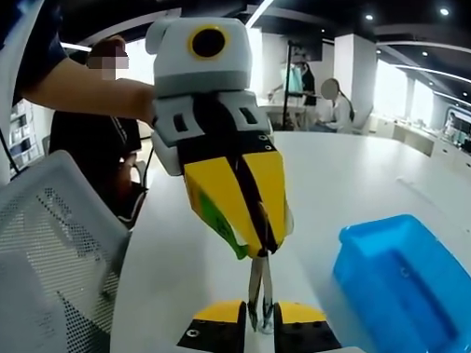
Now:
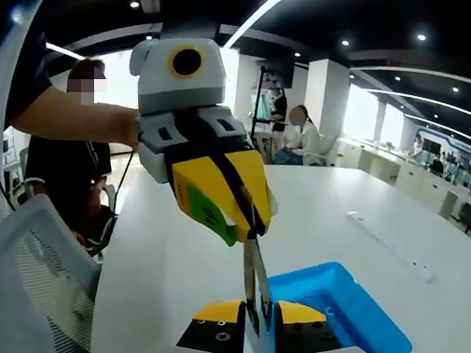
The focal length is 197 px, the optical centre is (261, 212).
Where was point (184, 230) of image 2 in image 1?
hidden
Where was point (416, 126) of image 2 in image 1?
[446, 104]
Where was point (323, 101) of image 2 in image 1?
[352, 77]
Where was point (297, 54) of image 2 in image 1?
[321, 30]
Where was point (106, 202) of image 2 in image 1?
[137, 179]
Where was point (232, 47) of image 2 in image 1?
[254, 25]
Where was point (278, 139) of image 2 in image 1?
[311, 113]
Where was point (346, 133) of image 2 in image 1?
[377, 109]
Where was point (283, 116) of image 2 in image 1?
[312, 92]
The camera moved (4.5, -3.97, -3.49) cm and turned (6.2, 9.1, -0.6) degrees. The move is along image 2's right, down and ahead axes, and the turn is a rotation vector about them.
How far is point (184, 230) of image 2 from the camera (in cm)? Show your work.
In image 1: hidden, so can't triangulate
Depth by eye ≈ 36.0 cm
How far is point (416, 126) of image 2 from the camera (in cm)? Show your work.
In image 1: (446, 104)
Lens distortion: too large to triangulate
Depth by eye ≈ 419.4 cm
